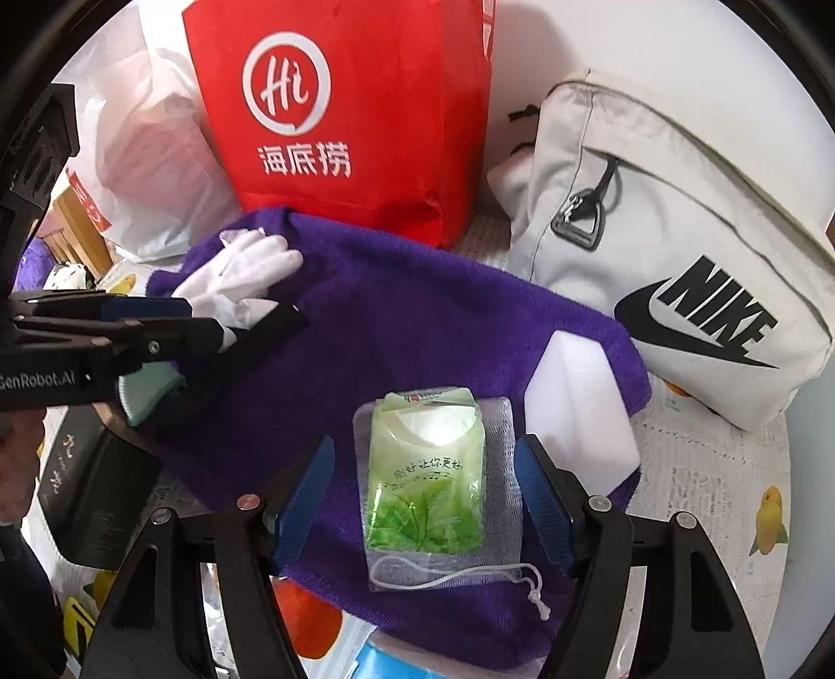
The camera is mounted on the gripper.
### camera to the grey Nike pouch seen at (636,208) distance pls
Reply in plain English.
Roughly 14.6 centimeters.

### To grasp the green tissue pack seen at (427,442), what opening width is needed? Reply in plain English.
roughly 5.3 centimeters

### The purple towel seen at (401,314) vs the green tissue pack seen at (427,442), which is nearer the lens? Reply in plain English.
The green tissue pack, it seems.

